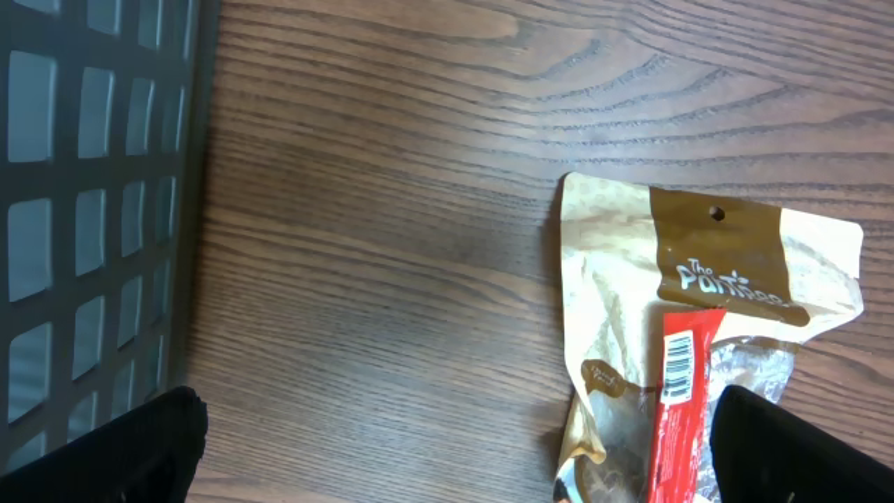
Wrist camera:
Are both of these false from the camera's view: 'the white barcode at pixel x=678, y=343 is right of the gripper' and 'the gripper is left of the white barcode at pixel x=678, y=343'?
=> no
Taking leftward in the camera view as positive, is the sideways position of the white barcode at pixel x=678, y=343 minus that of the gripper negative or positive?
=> negative
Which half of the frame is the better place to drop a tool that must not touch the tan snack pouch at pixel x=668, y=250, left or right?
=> left
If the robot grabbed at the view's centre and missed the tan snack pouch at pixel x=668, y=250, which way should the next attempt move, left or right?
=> right
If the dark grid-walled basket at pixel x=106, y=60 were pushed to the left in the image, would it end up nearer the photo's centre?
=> no
